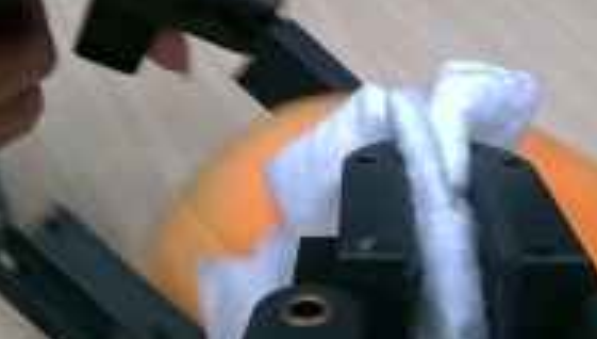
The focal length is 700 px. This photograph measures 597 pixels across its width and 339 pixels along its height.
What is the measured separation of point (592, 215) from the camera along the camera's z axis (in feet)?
0.381

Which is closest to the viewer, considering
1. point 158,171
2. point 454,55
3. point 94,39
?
point 94,39

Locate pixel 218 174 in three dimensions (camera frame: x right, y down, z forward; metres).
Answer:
(-0.013, 0.001, 0.121)

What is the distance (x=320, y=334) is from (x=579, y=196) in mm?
73

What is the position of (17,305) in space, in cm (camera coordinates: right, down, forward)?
(-4.9, 2.4, 12.8)

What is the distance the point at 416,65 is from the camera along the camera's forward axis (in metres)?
0.339

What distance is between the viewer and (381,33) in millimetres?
355

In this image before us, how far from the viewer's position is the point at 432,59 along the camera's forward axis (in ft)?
1.122

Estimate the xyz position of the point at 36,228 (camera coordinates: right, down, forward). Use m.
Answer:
(-0.044, 0.010, 0.123)

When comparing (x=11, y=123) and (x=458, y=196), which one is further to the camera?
(x=11, y=123)

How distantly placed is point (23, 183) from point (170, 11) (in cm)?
13.6

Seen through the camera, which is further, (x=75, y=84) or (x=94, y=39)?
(x=75, y=84)

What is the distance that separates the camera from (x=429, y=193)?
9.3 cm

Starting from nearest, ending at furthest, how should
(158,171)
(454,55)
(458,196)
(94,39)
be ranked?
1. (458,196)
2. (94,39)
3. (158,171)
4. (454,55)

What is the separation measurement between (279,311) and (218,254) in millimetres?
42

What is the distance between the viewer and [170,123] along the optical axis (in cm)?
30.3

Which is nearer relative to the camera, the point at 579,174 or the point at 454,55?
the point at 579,174

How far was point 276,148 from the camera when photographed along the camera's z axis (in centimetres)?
12.0

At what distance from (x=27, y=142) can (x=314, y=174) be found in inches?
8.43

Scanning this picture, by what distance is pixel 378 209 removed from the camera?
0.270 feet

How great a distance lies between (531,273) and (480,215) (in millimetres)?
18

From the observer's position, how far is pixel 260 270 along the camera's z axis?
102mm

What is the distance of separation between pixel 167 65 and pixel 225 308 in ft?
0.348
